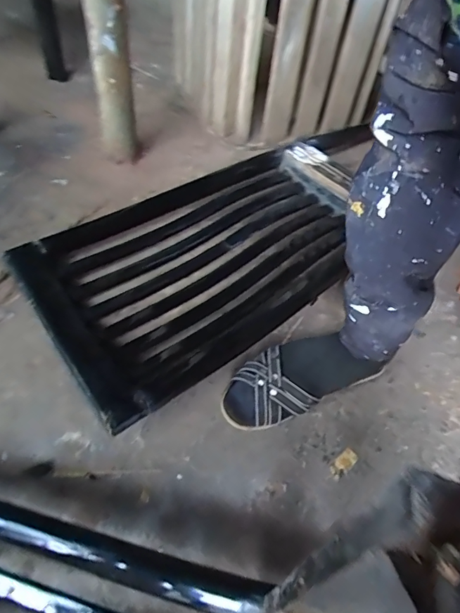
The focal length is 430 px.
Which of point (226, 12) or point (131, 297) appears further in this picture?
point (226, 12)

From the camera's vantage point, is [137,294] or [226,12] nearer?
[137,294]

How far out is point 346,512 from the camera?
56.4 centimetres

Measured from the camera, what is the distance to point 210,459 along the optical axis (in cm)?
59.6

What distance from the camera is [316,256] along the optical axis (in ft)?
2.54

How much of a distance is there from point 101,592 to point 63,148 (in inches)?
35.66

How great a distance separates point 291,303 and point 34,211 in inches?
22.14

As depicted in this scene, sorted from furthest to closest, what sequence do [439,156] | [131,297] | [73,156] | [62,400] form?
[73,156]
[131,297]
[62,400]
[439,156]

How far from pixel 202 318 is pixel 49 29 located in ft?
3.01

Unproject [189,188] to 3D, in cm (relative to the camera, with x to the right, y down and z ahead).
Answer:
(-8.3, -24.3, 87.3)

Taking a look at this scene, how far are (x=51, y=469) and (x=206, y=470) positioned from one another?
0.688ft

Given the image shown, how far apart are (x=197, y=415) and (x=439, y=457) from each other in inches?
13.63

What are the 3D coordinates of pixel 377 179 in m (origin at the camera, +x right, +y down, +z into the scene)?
(0.154, -0.133, 0.448)

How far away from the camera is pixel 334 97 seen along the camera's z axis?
40.92 inches

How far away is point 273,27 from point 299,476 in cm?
84.1

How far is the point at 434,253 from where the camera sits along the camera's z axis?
48.5 centimetres

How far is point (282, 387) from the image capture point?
60.8 cm

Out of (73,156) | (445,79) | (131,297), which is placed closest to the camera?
(445,79)

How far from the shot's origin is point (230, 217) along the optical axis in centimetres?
85.0

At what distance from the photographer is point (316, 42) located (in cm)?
91.1

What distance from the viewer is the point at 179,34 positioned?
3.591ft

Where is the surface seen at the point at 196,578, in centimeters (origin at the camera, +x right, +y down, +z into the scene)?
(-3.5, 28.6, 45.4)

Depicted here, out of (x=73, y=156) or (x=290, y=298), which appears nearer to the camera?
(x=290, y=298)
